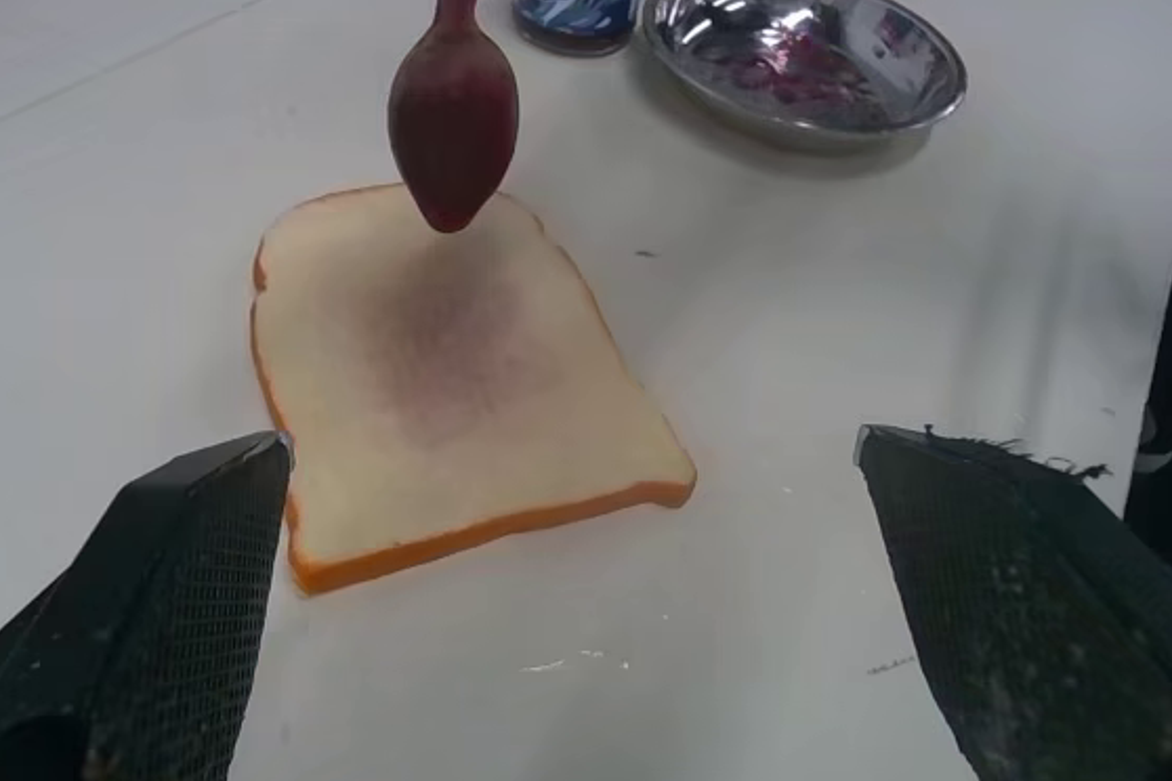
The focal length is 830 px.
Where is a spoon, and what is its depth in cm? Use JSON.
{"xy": [450, 87], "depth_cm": 16.4}
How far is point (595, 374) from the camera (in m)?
0.24
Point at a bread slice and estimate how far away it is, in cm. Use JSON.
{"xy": [458, 378], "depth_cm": 23.6}
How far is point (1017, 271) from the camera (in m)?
0.31
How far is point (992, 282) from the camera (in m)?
0.30
